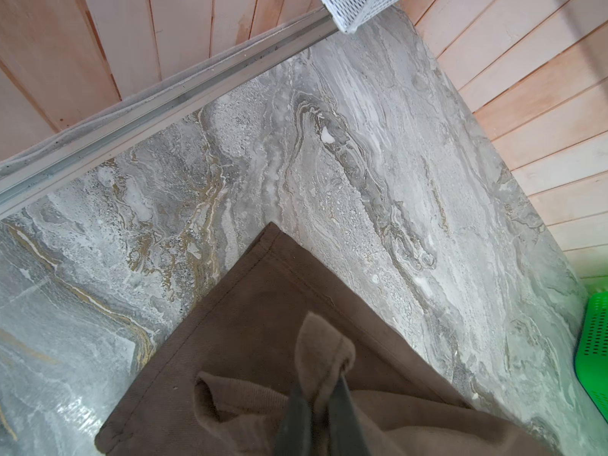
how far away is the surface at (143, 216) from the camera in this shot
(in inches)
around 9.3 in
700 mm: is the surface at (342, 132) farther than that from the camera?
no
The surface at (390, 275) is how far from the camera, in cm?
around 32.2 cm
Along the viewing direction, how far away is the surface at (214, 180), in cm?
around 26.6 cm
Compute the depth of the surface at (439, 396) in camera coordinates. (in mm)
around 305 mm
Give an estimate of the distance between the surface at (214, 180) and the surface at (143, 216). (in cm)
around 6.9 cm
